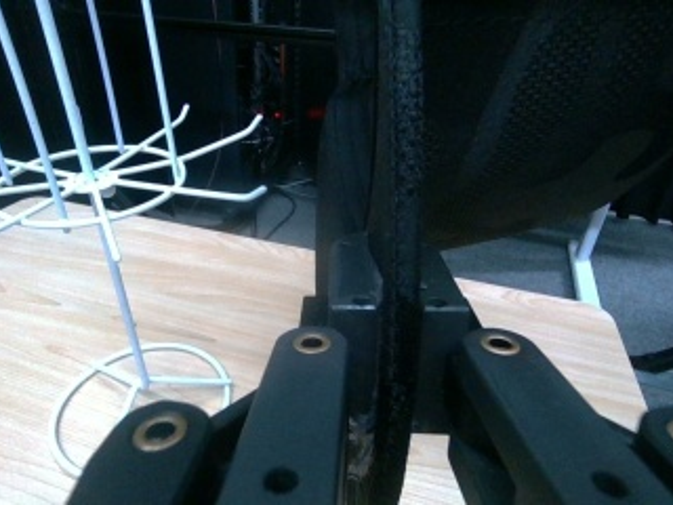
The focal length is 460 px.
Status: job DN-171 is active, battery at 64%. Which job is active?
The active job is DN-171.
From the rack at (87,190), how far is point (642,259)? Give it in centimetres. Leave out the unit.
204.8
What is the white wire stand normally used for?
It is normally used for hanging or displaying items on its arms.
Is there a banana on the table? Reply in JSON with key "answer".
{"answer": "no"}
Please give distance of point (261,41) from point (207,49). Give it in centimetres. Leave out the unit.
48.1
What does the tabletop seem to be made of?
The tabletop seems to be made of light wood or a wood-look laminate.
